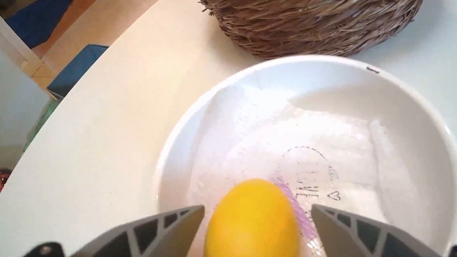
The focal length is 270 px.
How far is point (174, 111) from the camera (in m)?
0.229
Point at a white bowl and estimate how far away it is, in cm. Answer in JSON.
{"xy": [433, 136], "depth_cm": 11.4}
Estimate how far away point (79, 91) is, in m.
0.286
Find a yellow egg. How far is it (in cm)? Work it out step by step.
Position in the image: (251, 244)
Edge pixels: (204, 242), (299, 245)
Span in the image = √((299 - 204)² + (245 - 242)²) = 95 px
Actual span ≈ 4.0 cm
Distance = focal length × actual span / span in the image = 270 × 4.0 / 95 = 11.4 cm
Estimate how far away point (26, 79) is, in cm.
103.3
